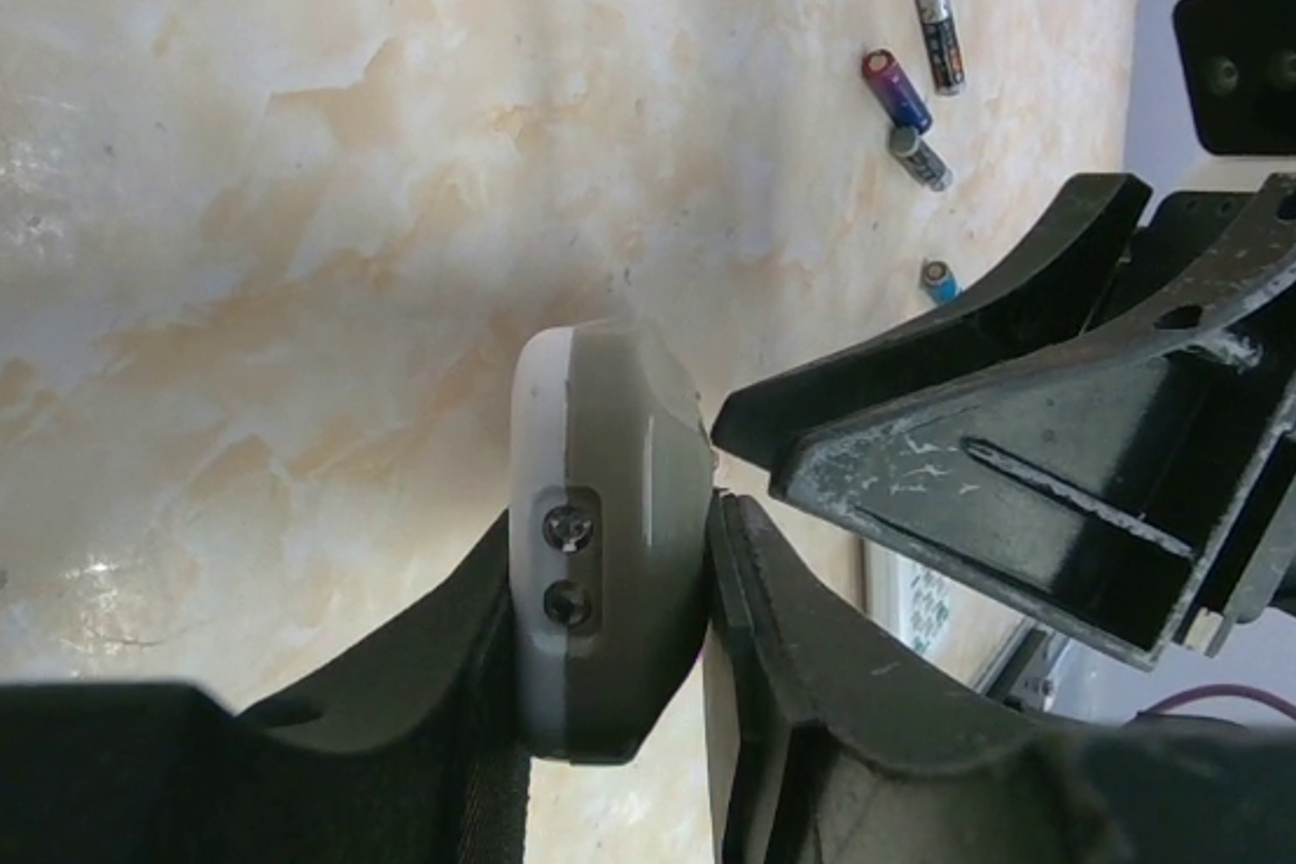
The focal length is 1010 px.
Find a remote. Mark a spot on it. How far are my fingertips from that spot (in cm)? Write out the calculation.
Where the fingertips would meet: pixel (633, 521), depth ≈ 14.9 cm
Remote: pixel (608, 533), depth ≈ 10.6 cm
Ahead = object depth − fingertip depth = 10.6 − 14.9 = -4.3 cm
Right of the fingertips ≈ -0.3 cm
Down from the fingertips ≈ -0.4 cm
Straight-line distance = √(ahead² + right² + down²) = √((-4.3)² + (-0.3)² + (-0.4)²) = 4.3 cm
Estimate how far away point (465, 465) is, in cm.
20.2
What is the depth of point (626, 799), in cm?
26.9
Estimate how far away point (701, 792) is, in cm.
30.2
